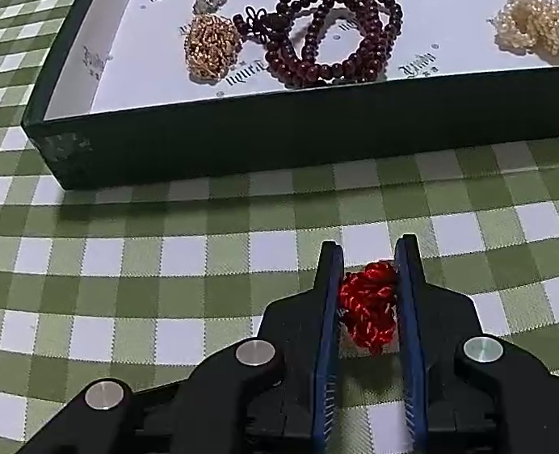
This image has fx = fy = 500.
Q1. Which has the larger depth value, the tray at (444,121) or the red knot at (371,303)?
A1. The tray is deeper.

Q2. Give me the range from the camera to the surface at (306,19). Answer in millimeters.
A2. 216mm or so.

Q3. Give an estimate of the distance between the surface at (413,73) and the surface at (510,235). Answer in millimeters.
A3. About 83mm apart.

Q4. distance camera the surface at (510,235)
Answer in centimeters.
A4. Approximately 14.6cm.

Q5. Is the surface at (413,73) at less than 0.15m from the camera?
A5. Nope

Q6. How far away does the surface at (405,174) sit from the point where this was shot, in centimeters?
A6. Its depth is about 16.5cm.

